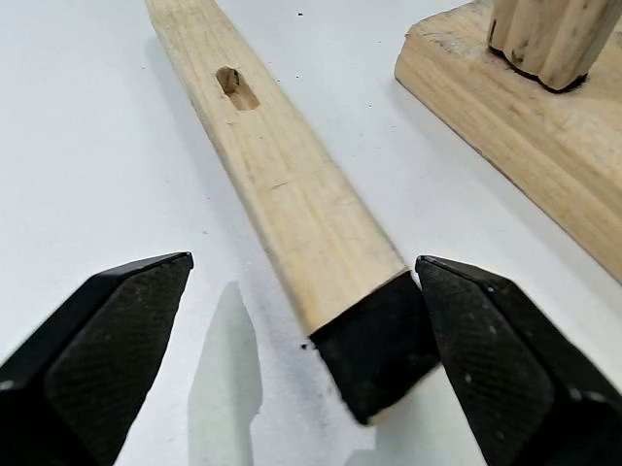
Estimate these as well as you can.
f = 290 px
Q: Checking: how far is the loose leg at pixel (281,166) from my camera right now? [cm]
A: Roughly 10.4 cm.
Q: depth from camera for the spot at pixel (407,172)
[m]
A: About 0.135 m from the camera.
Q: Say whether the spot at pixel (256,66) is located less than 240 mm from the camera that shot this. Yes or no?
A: yes
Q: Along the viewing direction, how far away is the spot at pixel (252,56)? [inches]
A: 5.3 in or so.
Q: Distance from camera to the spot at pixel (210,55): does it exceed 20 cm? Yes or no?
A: no
